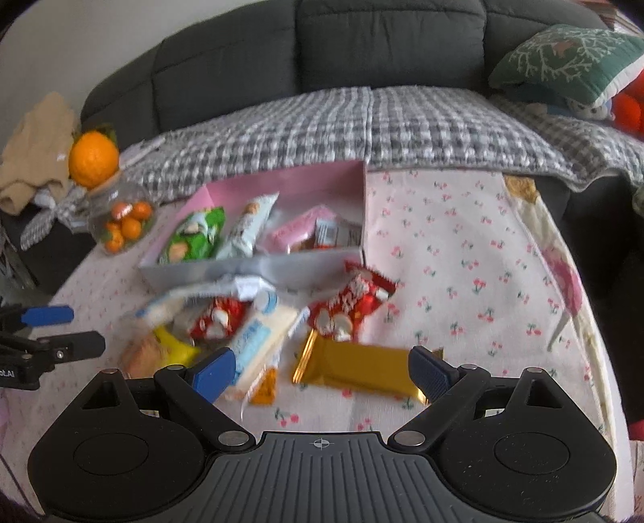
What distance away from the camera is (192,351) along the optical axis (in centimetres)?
21.4

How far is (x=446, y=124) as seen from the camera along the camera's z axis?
1.262 feet

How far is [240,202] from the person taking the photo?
1.409 feet

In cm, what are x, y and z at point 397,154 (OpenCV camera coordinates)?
(10.4, -17.1, 38.5)

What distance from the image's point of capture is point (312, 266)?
0.827 feet

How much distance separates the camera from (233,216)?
1.321ft

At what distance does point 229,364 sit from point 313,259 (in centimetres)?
14.4

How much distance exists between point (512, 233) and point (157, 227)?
0.53 metres

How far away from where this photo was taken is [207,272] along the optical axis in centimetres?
27.3

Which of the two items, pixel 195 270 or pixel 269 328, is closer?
pixel 269 328

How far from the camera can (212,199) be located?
433 mm

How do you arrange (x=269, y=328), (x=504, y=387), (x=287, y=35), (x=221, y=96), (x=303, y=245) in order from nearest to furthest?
(x=504, y=387)
(x=269, y=328)
(x=303, y=245)
(x=287, y=35)
(x=221, y=96)

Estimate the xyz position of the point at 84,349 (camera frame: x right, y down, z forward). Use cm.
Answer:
(-15.4, 4.7, 14.5)

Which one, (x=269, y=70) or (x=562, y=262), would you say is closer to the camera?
(x=562, y=262)

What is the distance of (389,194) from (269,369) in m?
0.27

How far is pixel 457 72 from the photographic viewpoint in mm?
616

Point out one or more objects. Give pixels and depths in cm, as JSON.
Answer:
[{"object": "pink-lined box", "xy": [250, 269], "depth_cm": 26.3}, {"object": "gold bar", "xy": [362, 369], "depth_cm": 19.3}]

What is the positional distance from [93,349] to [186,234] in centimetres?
18.9
